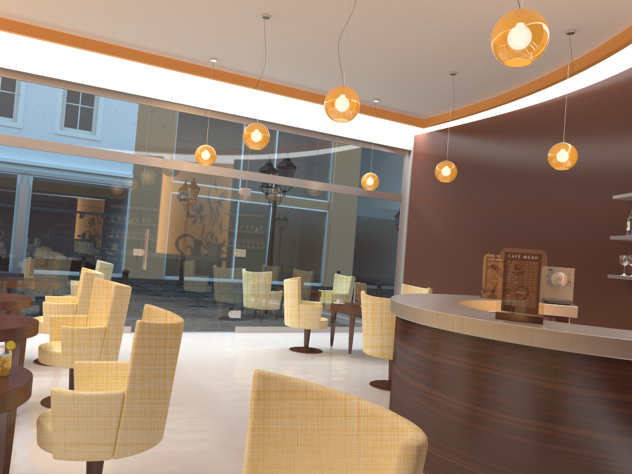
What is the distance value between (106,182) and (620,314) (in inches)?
271

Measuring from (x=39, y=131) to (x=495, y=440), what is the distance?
7023 mm

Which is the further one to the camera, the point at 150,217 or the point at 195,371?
the point at 150,217

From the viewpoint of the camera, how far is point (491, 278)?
5.17 meters

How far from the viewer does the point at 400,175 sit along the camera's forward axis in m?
10.5

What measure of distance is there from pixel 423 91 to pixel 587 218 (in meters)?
3.10

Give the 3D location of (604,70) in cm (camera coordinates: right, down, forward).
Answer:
(350, -202, 663)

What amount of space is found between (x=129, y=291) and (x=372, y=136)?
6.47 meters

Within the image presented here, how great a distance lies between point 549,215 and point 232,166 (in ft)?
15.8

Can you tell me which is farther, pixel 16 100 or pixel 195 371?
pixel 16 100

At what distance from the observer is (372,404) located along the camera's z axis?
5.10 ft

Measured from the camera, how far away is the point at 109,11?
6.34 m

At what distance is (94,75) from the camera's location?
773 cm

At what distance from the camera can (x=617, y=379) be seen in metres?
2.70

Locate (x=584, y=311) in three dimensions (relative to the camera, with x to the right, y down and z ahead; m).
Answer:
(3.30, 0.92, 6.74)

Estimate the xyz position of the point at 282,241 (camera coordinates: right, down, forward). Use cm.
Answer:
(-57, 7, 929)

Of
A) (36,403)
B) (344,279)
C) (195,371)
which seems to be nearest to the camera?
(36,403)

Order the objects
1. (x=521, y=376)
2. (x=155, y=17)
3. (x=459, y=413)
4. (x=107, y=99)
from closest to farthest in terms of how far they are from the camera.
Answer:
1. (x=521, y=376)
2. (x=459, y=413)
3. (x=155, y=17)
4. (x=107, y=99)

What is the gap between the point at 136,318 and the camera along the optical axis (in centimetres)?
814

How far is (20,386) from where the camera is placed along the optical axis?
2532 millimetres

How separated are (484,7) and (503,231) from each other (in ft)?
12.4

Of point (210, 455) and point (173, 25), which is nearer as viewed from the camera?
point (210, 455)

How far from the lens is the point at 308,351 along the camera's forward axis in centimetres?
768
